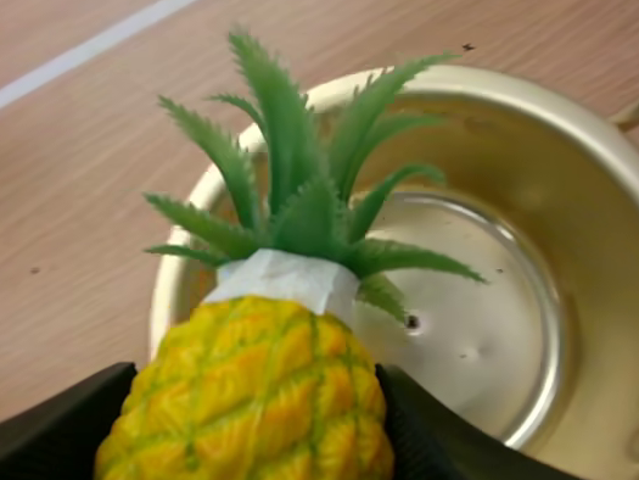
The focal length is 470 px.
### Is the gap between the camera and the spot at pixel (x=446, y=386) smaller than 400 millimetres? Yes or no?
Yes

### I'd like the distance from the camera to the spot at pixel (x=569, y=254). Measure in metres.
Roughly 0.176 metres

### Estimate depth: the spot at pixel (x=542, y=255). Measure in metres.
Roughly 0.193 metres

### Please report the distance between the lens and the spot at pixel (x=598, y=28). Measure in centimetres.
Roughly 22.1 centimetres

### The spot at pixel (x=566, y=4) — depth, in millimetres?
Roughly 226 millimetres

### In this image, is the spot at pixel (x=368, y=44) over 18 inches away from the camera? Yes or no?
No

